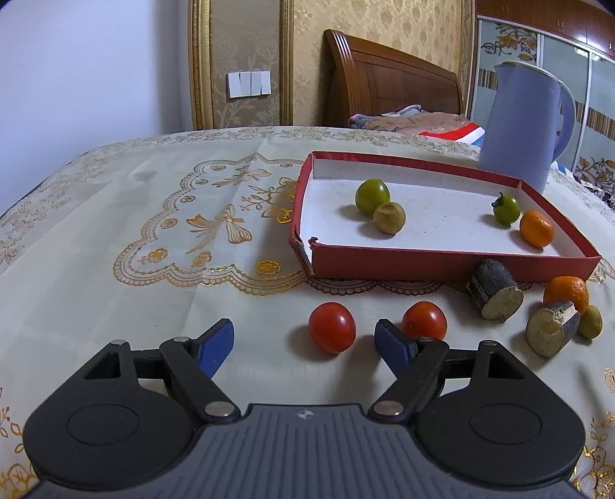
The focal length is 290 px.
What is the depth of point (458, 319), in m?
0.170
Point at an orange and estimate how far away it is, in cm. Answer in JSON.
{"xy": [537, 231], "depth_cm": 22.8}
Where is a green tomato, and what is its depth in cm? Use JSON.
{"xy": [507, 210], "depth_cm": 25.8}
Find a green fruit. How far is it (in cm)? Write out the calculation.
Location: (372, 193)
Opposite edges: (357, 207), (385, 184)
Size in the image = sqrt((385 - 357)^2 + (207 - 184)^2) = 36 px
Physical size ≈ 3.4 cm
Distance from the camera = focal length * physical size / size in the image = 290 * 3.4 / 36 = 27.4 cm
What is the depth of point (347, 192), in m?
0.311
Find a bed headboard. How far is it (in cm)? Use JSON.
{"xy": [376, 78], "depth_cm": 119.5}
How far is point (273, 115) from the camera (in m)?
0.973
